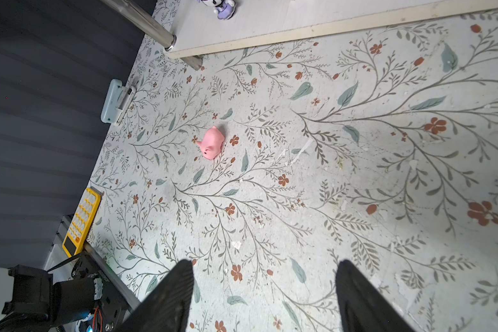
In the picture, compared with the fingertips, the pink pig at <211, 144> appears higher.
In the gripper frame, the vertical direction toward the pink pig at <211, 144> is down.
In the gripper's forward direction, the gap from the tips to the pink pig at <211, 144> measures 230 mm.
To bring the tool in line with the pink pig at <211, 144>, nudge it left.
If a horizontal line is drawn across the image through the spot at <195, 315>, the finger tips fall above it.
